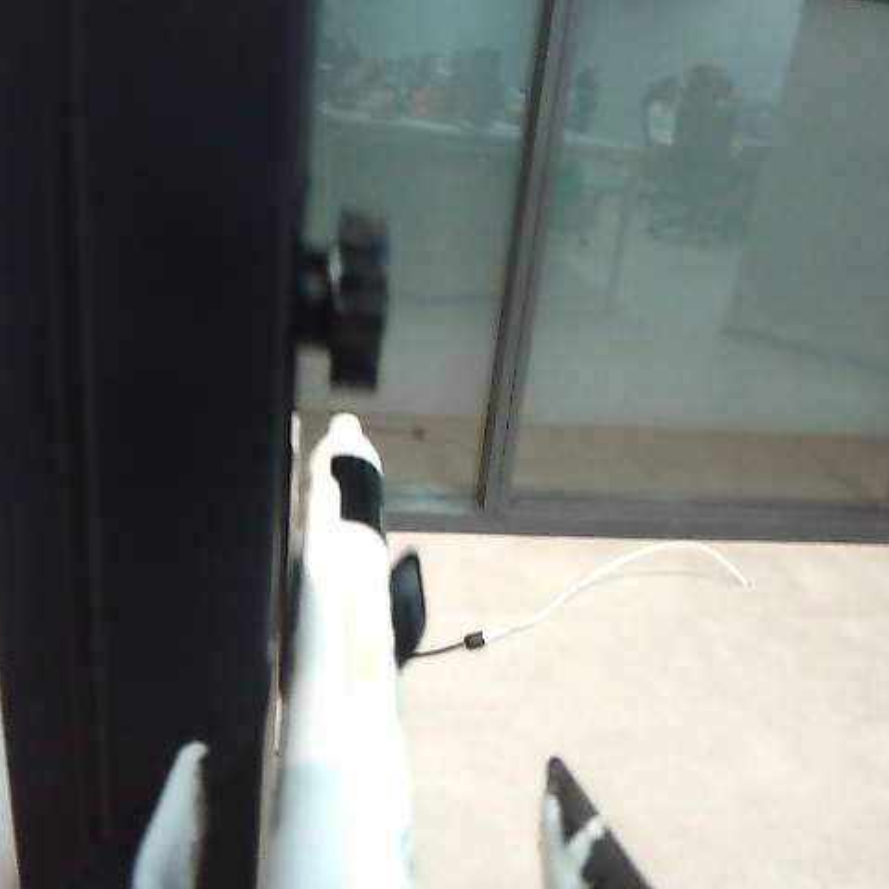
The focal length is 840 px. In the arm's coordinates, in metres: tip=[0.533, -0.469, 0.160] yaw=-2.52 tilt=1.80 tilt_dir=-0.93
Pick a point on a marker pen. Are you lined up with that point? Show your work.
Marker pen: pixel (346, 704)
Going straight down, the gripper lands at: (377, 769)
Offset right in the image ~ -0.005 m
Offset up in the image ~ 0.006 m
Image right, in the arm's axes = (cos(yaw), sin(yaw)) = (cos(-2.52), sin(-2.52)) = (-0.813, -0.582)
Image up, in the arm's axes = (-sin(yaw), cos(yaw)) = (0.582, -0.813)
Move = offset right * image right + offset up * image up = -0.005 * (-0.813, -0.582) + 0.006 * (0.582, -0.813) = (0.008, -0.002) m
New position = tip + move = (0.533, -0.469) + (0.008, -0.002) = (0.541, -0.471) m
Distance to move = sqrt(0.008**2 + (-0.002)**2) = 0.008 m
Lined up (within 0.02 m)? 0.008 < 0.02, so yes
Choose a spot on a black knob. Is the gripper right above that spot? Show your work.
Black knob: pixel (346, 318)
Going straight down, the gripper lands at: (377, 769)
Offset right in the image ~ -0.009 m
Offset up in the image ~ 0.013 m
Image right, in the arm's axes = (cos(yaw), sin(yaw)) = (cos(-2.52), sin(-2.52)) = (-0.813, -0.582)
Image up, in the arm's axes = (-sin(yaw), cos(yaw)) = (0.582, -0.813)
Move = offset right * image right + offset up * image up = -0.009 * (-0.813, -0.582) + 0.013 * (0.582, -0.813) = (0.015, -0.005) m
New position = tip + move = (0.533, -0.469) + (0.015, -0.005) = (0.548, -0.474) m
Distance to move = sqrt(0.015**2 + (-0.005)**2) = 0.016 m
Lined up (within 0.02 m)? 0.016 < 0.02, so yes
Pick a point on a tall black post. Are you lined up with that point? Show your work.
Tall black post: pixel (132, 424)
Going straight down, the gripper lands at: (377, 769)
Offset right in the image ~ -0.028 m
Offset up in the image ~ 0.002 m
Image right, in the arm's axes = (cos(yaw), sin(yaw)) = (cos(-2.52), sin(-2.52)) = (-0.813, -0.582)
Image up, in the arm's axes = (-sin(yaw), cos(yaw)) = (0.582, -0.813)
Move = offset right * image right + offset up * image up = -0.028 * (-0.813, -0.582) + 0.002 * (0.582, -0.813) = (0.024, 0.015) m
New position = tip + move = (0.533, -0.469) + (0.024, 0.015) = (0.557, -0.454) m
Distance to move = sqrt(0.024**2 + 0.015**2) = 0.028 m
Lined up (within 0.02 m)? 0.028 >= 0.02, so no
